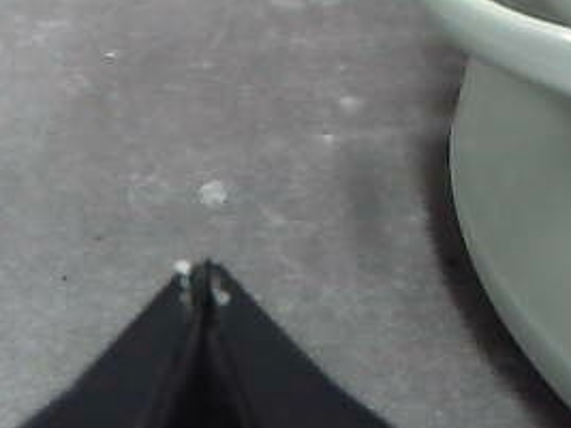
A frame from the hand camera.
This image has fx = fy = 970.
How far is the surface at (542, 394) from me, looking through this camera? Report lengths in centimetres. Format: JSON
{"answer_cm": 27.6}
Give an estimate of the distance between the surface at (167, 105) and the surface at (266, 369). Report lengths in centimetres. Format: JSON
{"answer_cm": 27.7}
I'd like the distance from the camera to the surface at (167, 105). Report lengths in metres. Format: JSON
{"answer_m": 0.369}
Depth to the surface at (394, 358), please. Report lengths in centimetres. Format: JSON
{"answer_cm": 28.3}
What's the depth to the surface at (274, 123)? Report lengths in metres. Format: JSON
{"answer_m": 0.364}
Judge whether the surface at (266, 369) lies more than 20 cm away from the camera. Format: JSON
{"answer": false}
